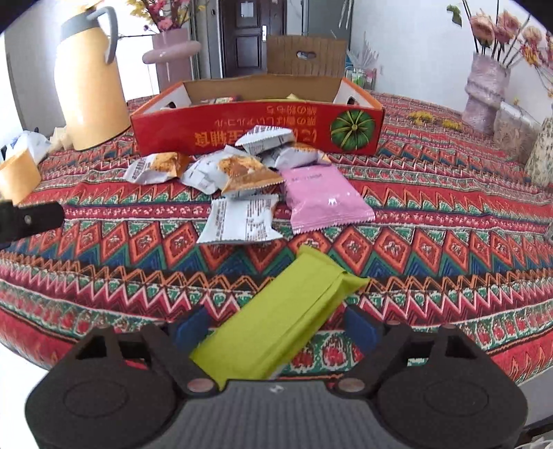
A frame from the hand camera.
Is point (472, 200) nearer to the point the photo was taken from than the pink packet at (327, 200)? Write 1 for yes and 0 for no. 0
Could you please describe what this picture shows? A black gripper is at a lime green packet above a table with a colourful patterned cloth, where several other packets lie in front of a red box, with a jug and vases of flowers around them.
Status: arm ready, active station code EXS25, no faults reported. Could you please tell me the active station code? EXS25
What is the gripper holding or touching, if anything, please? A lime green packet.
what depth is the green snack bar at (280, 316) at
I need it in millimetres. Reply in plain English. It's about 125 millimeters away.
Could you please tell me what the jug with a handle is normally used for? It is normally used for holding and pouring drinks.
